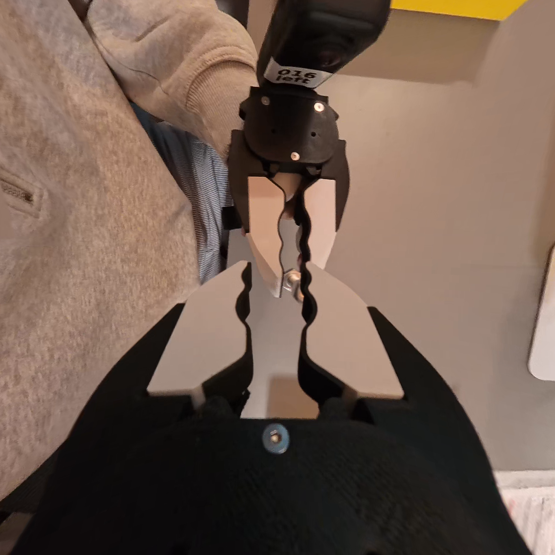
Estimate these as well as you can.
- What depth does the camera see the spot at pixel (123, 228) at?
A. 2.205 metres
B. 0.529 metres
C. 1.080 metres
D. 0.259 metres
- D
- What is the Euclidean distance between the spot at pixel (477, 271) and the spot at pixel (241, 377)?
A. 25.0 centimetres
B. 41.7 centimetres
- B
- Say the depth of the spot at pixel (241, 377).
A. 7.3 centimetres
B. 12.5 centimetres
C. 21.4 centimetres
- A
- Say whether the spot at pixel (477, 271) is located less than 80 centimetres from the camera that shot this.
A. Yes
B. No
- A
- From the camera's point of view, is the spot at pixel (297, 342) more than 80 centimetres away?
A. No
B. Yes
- A
